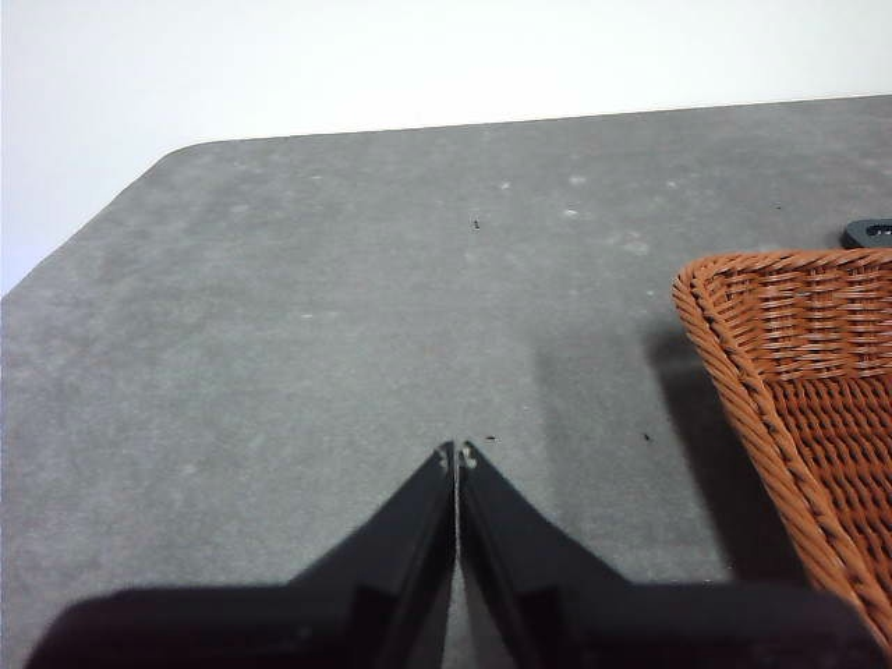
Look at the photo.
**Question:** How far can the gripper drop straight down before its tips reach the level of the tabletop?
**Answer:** roughly 11.7 cm

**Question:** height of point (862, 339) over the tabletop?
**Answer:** roughly 2.9 cm

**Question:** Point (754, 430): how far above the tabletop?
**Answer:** roughly 5.6 cm

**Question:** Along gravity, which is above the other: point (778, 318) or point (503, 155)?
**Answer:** point (778, 318)

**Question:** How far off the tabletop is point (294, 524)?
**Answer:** roughly 0.0 cm

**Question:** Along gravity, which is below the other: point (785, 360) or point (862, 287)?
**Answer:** point (785, 360)

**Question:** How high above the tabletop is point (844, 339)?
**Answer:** roughly 2.9 cm

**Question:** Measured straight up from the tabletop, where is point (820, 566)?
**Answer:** roughly 5.2 cm

